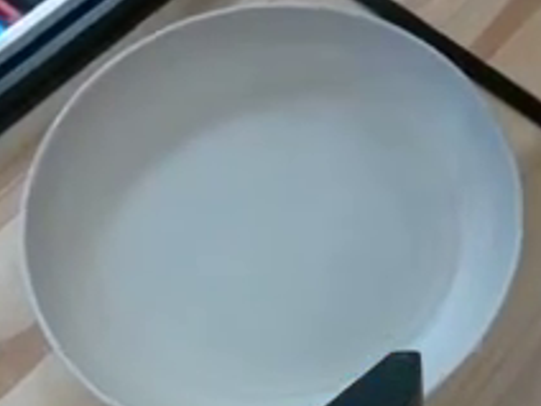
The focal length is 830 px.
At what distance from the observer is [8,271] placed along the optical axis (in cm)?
37.6

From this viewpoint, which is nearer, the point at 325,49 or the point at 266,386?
the point at 266,386

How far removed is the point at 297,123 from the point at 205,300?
94 mm

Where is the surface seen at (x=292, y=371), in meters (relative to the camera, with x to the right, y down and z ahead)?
(0.009, 0.068, 0.338)

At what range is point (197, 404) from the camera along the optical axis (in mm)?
325

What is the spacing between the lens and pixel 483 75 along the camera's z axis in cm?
39.3

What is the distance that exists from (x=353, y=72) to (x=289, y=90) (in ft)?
0.102

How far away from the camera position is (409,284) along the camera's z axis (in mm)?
346

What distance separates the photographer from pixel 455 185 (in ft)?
1.175

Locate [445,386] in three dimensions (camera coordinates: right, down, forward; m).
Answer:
(0.071, 0.075, 0.327)

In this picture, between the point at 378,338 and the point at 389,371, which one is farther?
the point at 378,338

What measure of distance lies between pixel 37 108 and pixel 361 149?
15.1 centimetres

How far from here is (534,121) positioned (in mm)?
378

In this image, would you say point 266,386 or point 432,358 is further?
point 266,386

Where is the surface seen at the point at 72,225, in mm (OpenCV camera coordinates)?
(-79, 10, 365)

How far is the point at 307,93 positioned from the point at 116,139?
0.088 metres

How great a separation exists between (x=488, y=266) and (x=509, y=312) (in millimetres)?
27

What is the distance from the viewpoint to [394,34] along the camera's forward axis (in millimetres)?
374

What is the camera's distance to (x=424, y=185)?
0.367m

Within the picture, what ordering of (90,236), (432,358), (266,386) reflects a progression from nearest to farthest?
(432,358), (266,386), (90,236)

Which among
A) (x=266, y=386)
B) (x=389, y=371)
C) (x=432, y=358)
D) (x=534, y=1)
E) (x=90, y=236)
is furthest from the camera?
(x=534, y=1)

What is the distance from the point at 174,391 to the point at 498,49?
222 millimetres

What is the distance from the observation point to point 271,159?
0.385 metres
